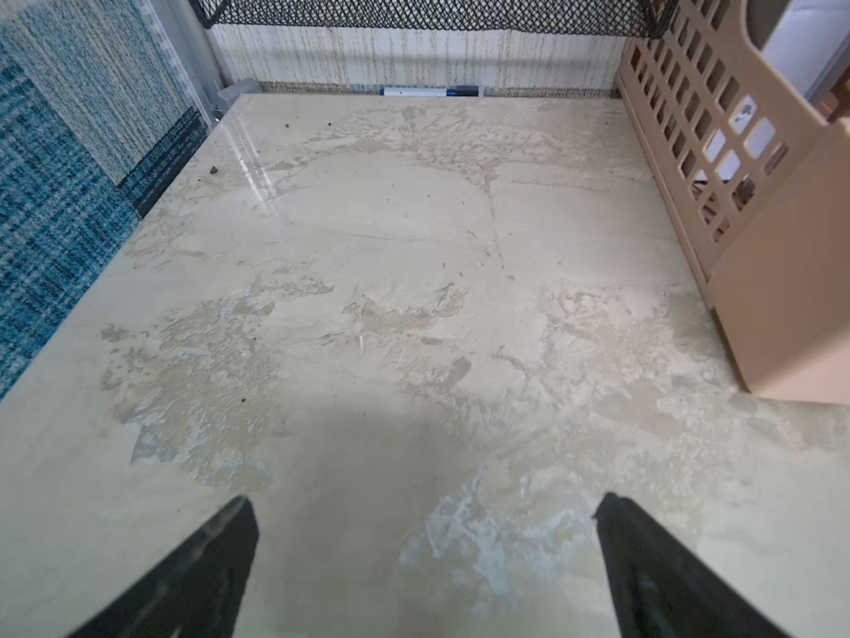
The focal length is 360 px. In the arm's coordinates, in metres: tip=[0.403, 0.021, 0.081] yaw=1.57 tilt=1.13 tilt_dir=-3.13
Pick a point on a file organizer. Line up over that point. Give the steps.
File organizer: pixel (826, 279)
Going straight down, the gripper lands at: (445, 551)
Gap right in the image ≈ 0.150 m
Gap up in the image ≈ 0.076 m
Image right, in the arm's axes = (cos(yaw), sin(yaw)) = (cos(1.57), sin(1.57)) = (0.001, 1.000)
Image up, in the arm's axes = (-sin(yaw), cos(yaw)) = (-1.000, 0.001)
Move = gap right × image right + gap up × image up = 0.150 × (0.001, 1.000) + 0.076 × (-1.000, 0.001) = (-0.076, 0.150) m
Target = tip + move = (0.403, 0.021) + (-0.076, 0.150) = (0.327, 0.171) m
Length of the move = √((-0.076)² + 0.150²) = 0.168 m
Lined up before moving (within 0.02 m)? 0.168 ≥ 0.02, so no
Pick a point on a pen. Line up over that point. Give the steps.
Pen: pixel (431, 92)
Going straight down, the gripper lands at: (445, 551)
Gap right in the image ≈ -0.009 m
Gap up in the image ≈ 0.383 m
Image right, in the arm's axes = (cos(yaw), sin(yaw)) = (cos(1.57), sin(1.57)) = (0.001, 1.000)
Image up, in the arm's axes = (-sin(yaw), cos(yaw)) = (-1.000, 0.001)
Move = gap right × image right + gap up × image up = -0.009 × (0.001, 1.000) + 0.383 × (-1.000, 0.001) = (-0.383, -0.009) m
Target = tip + move = (0.403, 0.021) + (-0.383, -0.009) = (0.020, 0.012) m
Length of the move = √((-0.383)² + (-0.009)²) = 0.383 m
Lined up before moving (within 0.02 m)? 0.383 ≥ 0.02, so no
